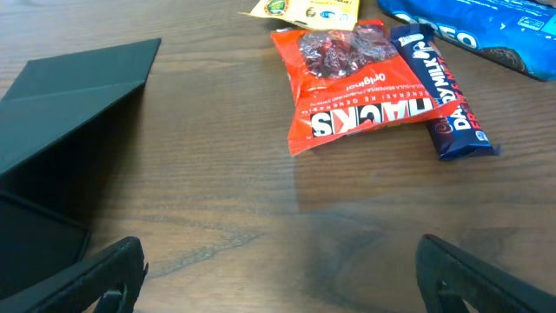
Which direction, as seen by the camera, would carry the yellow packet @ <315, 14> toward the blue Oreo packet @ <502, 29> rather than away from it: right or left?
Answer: right
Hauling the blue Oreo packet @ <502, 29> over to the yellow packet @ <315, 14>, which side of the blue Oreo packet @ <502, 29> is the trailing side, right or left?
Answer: right
